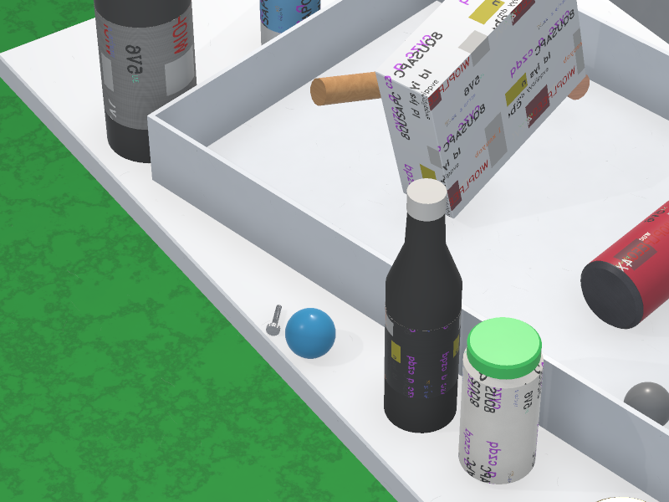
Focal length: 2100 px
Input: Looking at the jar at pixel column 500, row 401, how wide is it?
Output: About 0.06 metres.
